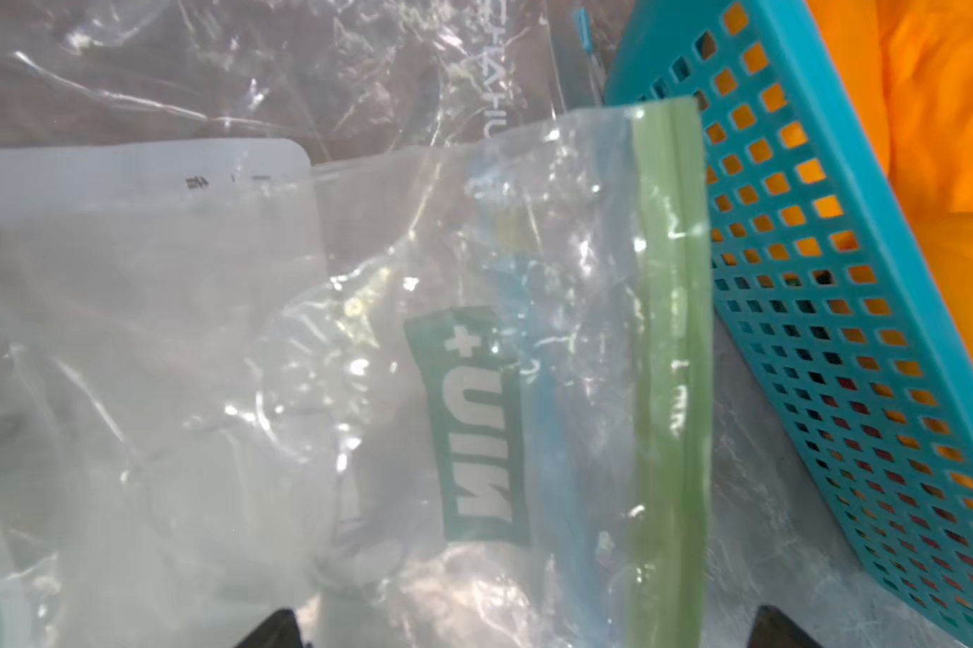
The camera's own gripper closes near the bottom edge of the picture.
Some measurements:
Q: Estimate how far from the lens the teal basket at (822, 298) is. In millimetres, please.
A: I'd estimate 153 mm.
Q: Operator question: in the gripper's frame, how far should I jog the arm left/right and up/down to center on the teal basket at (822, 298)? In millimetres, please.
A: You'd move 94 mm to the right and 36 mm up.
